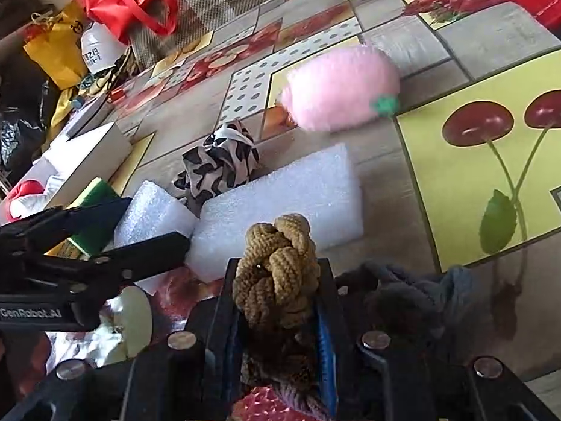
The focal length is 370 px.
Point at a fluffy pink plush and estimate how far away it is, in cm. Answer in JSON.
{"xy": [347, 87], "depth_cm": 21.1}
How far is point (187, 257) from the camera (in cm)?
18.7
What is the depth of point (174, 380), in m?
0.065
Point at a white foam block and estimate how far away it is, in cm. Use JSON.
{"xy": [317, 187], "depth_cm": 16.9}
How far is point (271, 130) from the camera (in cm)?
29.3
